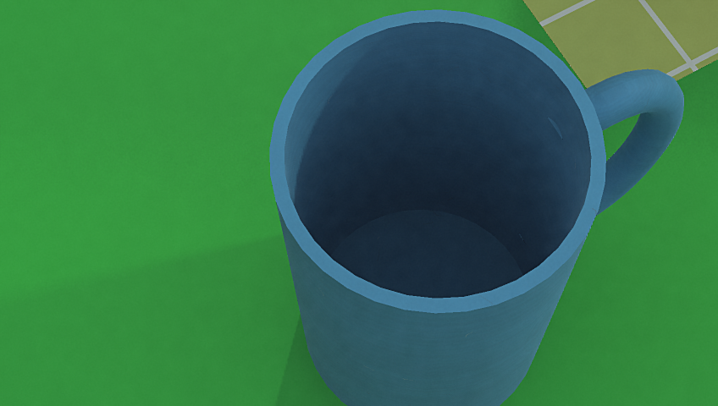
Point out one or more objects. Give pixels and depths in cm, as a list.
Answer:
- mug (446, 200): 33.2 cm

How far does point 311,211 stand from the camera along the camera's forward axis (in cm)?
29.1

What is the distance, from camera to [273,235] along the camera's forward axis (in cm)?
34.3

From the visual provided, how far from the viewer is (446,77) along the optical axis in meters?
0.268

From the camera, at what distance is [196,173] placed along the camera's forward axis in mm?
352

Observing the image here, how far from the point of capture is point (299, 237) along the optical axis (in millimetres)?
228

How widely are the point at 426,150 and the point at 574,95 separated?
0.071m

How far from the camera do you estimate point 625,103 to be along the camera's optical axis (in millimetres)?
255

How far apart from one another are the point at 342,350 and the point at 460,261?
7.4 centimetres

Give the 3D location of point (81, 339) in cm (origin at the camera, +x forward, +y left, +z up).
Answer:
(33.2, 7.9, -3.9)

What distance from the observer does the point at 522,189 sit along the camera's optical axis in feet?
0.973

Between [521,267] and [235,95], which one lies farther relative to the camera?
[235,95]

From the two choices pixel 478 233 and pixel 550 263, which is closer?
pixel 550 263

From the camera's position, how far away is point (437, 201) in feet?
1.098

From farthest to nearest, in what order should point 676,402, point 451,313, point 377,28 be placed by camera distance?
1. point 676,402
2. point 377,28
3. point 451,313

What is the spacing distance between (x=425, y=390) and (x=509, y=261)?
0.230 ft

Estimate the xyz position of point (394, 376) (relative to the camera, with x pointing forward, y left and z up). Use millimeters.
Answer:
(269, -8, -40)

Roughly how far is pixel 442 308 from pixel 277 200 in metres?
0.040
